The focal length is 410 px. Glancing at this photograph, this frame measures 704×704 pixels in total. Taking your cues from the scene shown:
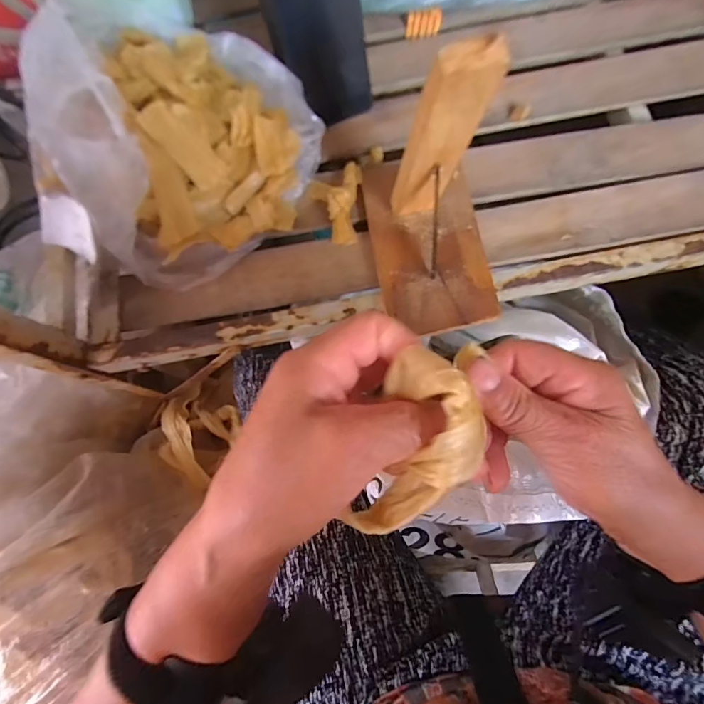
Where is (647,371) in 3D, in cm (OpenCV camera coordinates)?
(29.6, 2.0, 41.7)

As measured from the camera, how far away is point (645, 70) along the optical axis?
0.461 m

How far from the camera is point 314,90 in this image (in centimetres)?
39.6

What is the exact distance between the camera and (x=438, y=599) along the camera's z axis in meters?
0.406

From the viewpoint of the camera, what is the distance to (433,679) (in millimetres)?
318

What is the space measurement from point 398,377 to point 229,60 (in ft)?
1.352

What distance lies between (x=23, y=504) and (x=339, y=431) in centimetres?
48.8

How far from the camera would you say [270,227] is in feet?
1.286

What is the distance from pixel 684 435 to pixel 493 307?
0.205m

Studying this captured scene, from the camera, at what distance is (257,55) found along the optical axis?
399mm

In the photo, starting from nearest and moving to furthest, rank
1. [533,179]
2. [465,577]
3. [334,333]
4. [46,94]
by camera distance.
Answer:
[334,333] < [46,94] < [533,179] < [465,577]

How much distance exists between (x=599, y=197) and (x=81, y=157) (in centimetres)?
47.3

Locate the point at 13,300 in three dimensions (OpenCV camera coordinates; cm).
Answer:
(-48.9, -7.4, 59.0)

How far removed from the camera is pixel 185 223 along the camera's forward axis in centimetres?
37.3

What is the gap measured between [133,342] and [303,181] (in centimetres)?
22.8

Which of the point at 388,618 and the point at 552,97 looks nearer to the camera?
the point at 388,618

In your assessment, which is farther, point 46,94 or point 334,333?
point 46,94

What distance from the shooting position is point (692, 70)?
1.499 feet

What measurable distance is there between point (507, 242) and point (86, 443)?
56.3 cm

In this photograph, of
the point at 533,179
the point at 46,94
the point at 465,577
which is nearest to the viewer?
the point at 46,94

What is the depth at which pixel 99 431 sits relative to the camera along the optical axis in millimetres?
562

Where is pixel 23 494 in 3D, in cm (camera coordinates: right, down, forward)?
(-36.9, 16.0, 45.6)

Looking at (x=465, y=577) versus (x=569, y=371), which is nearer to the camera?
(x=569, y=371)
